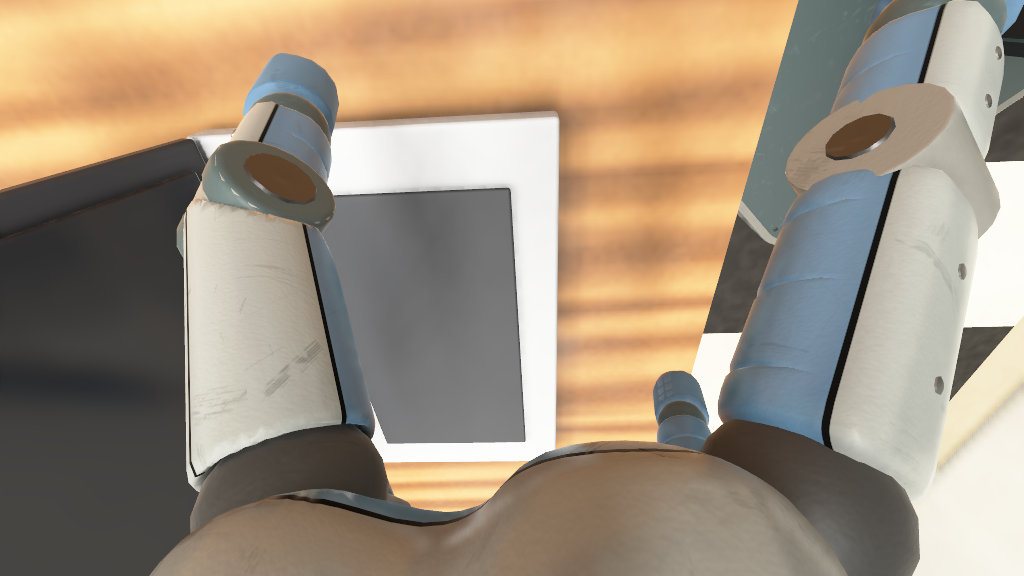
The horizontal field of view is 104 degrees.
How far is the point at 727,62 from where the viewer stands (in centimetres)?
17.3

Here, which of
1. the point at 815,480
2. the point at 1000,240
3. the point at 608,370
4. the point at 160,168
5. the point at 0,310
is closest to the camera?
the point at 815,480

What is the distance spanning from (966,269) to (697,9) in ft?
0.516

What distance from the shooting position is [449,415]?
11.28 inches

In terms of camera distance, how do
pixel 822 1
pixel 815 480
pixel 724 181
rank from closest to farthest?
pixel 815 480, pixel 724 181, pixel 822 1

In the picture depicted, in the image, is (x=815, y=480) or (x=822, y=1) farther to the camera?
(x=822, y=1)

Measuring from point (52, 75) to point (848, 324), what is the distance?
0.300 m

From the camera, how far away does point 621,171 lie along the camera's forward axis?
20.1cm

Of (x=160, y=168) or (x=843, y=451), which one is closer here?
(x=843, y=451)

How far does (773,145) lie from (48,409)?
2.800 ft

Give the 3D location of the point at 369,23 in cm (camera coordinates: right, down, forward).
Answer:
(-5.9, -11.0, 16.8)

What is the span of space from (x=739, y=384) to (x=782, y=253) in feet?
0.073

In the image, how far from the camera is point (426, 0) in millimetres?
163

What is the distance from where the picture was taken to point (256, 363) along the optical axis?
0.171ft

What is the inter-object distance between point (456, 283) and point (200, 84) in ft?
0.486

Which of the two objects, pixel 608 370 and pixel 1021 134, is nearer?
pixel 608 370

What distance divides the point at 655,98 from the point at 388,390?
233 millimetres

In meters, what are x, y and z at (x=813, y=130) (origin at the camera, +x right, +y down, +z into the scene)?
(0.053, -0.028, 0.071)

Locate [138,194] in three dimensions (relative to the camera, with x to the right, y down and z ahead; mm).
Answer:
(-149, -37, 161)

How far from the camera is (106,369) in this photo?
0.522 ft

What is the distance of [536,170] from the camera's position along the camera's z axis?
18.6cm

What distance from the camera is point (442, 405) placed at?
0.280 meters

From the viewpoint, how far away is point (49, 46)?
17.6 cm
